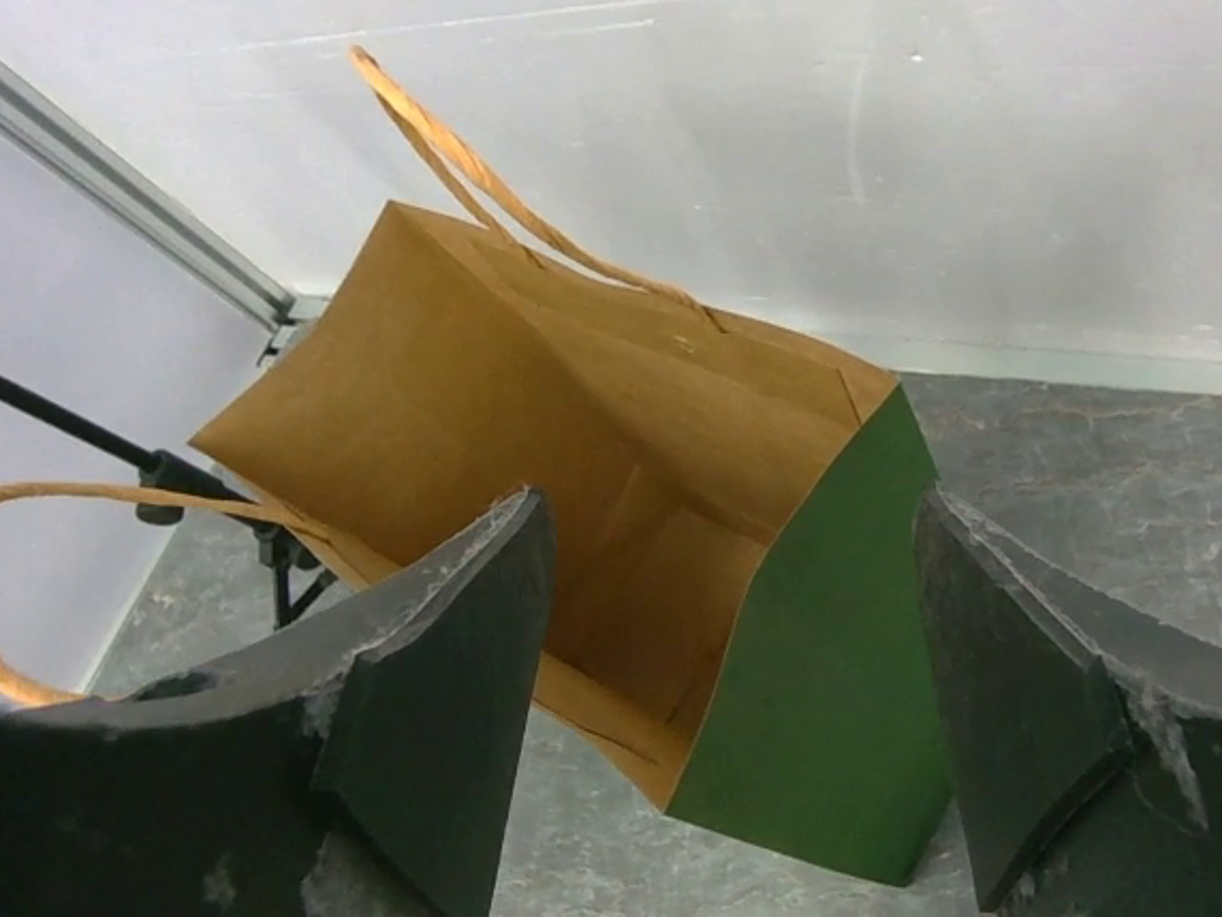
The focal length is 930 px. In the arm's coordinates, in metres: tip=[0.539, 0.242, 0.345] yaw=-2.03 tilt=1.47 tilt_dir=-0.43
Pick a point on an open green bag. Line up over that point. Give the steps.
Open green bag: at (823, 618)
Going straight down, the gripper lands at: (974, 830)
Offset right in the picture ≈ -0.010 m
Offset up in the picture ≈ 0.020 m
Picture right, in the arm's axes = (cos(yaw), sin(yaw)) = (cos(-2.03), sin(-2.03)) = (-0.443, -0.896)
Picture up, in the arm's axes = (-sin(yaw), cos(yaw)) = (0.896, -0.443)
Move = offset right × picture right + offset up × picture up = -0.010 × (-0.443, -0.896) + 0.020 × (0.896, -0.443) = (0.022, 0.000) m
Target = tip + move = (0.539, 0.242) + (0.022, 0.000) = (0.561, 0.242) m
Distance to move = √(0.022² + 0.000²) = 0.022 m
Already lined up (within 0.02 m)? 0.022 ≥ 0.02, so no
